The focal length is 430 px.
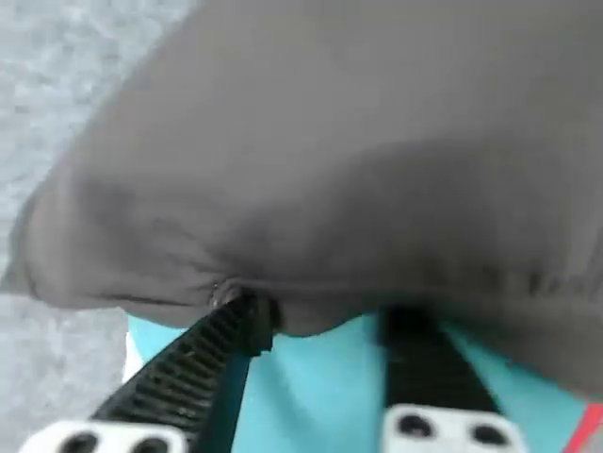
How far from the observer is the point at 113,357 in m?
0.18

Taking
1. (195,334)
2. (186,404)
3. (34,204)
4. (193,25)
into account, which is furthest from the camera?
(34,204)

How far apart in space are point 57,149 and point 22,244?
3.8 centimetres

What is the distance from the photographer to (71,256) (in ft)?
0.49

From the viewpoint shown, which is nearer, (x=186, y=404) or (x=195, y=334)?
(x=186, y=404)

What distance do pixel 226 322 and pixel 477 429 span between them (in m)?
0.06

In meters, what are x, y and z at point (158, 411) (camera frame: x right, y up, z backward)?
(-0.025, -0.035, -0.082)

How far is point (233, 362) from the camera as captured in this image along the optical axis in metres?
0.10

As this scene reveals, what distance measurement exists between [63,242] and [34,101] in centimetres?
5.0

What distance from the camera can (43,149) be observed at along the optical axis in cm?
15.5

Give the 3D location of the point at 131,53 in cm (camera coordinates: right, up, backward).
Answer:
(-5.5, 5.8, -14.8)

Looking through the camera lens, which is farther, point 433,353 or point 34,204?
point 34,204

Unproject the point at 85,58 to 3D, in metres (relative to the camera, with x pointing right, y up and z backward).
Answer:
(-0.070, 0.056, -0.147)

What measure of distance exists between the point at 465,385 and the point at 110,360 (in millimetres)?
143

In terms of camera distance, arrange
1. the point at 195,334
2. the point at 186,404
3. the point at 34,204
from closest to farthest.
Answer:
the point at 186,404, the point at 195,334, the point at 34,204

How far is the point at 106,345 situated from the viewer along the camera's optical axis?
17.5 centimetres

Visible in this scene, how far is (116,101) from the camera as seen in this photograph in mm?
147

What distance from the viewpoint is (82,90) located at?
0.15 metres

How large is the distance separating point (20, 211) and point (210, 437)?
12.4cm

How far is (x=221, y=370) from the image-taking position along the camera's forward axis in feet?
0.31

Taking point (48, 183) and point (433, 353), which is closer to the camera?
point (433, 353)

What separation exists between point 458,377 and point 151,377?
64mm

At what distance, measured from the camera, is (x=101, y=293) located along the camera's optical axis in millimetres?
151
